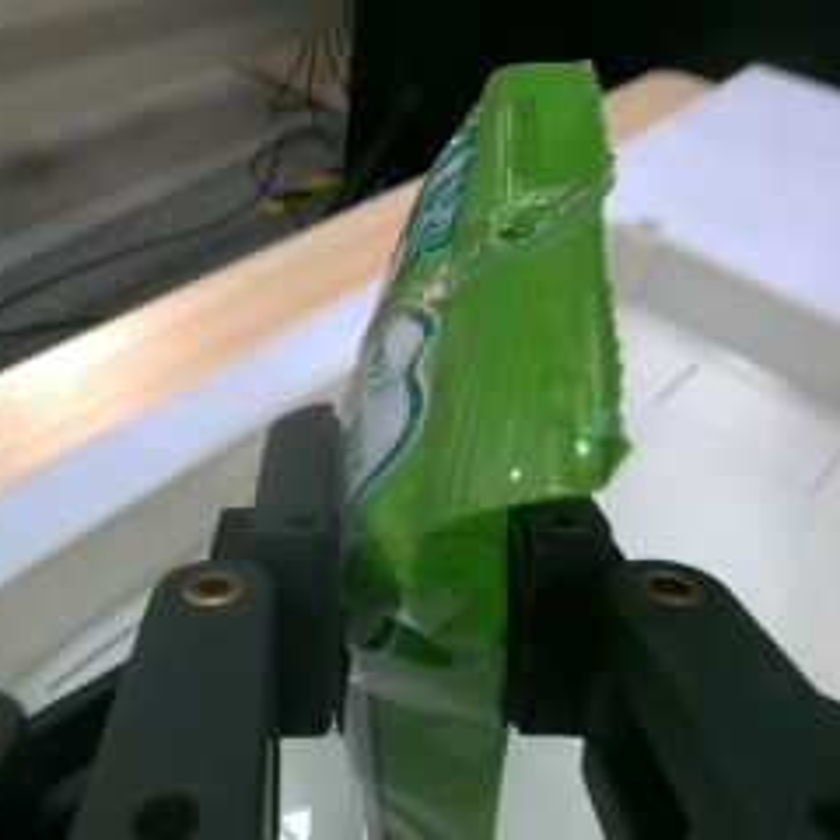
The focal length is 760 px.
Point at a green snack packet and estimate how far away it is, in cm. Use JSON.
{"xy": [481, 390], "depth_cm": 7.9}
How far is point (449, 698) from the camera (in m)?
0.086
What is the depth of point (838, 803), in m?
0.048
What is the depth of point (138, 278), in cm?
146.8
